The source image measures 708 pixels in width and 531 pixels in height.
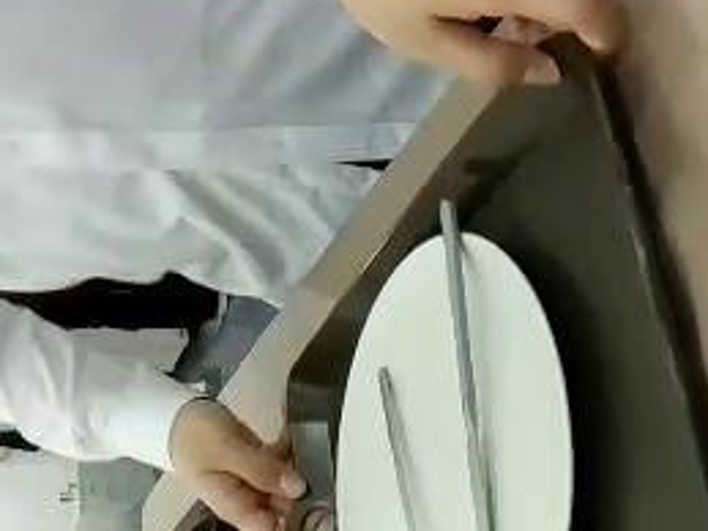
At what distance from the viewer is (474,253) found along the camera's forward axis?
0.503 meters

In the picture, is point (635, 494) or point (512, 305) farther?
point (512, 305)

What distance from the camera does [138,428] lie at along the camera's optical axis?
74.3 cm

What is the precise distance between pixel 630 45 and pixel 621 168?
0.218 feet

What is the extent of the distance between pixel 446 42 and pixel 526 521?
217mm

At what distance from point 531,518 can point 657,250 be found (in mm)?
134

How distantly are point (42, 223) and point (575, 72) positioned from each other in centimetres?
42.0

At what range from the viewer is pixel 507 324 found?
47.2 cm

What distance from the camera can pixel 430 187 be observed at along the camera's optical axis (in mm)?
552

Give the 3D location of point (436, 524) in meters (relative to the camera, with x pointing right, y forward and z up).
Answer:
(0.043, 0.515, -0.138)

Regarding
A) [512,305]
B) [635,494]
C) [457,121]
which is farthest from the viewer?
[457,121]

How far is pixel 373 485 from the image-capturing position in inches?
23.22

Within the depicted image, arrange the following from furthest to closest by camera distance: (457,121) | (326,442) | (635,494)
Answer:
(326,442) → (457,121) → (635,494)

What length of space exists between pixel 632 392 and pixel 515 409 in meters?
0.075

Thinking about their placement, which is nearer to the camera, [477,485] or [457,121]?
[477,485]

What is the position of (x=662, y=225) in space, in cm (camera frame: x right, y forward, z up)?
(12.8, 40.0, 1.9)

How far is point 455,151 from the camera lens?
1.739 ft

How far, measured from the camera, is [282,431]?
79.2 cm

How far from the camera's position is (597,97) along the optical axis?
42.7cm

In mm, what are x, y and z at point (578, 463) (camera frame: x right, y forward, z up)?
(99, 425, -88)

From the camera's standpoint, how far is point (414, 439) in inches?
21.79

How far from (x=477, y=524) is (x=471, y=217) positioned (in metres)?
0.168

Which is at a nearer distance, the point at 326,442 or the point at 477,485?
the point at 477,485
